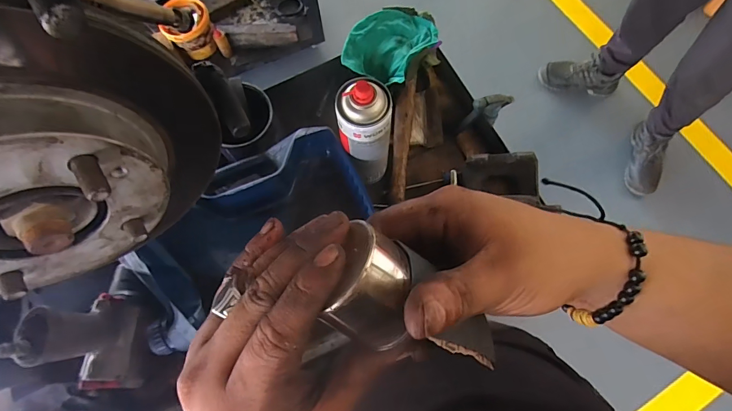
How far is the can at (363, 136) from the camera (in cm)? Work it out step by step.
Edges: (367, 76), (367, 183)
True span ≈ 13.9 cm
Span in the image = 183 − 76 = 107 px
Focal length ≈ 380 px
Distance = focal length × true span / span in the image = 380 × 13.9 / 107 = 49.4 cm
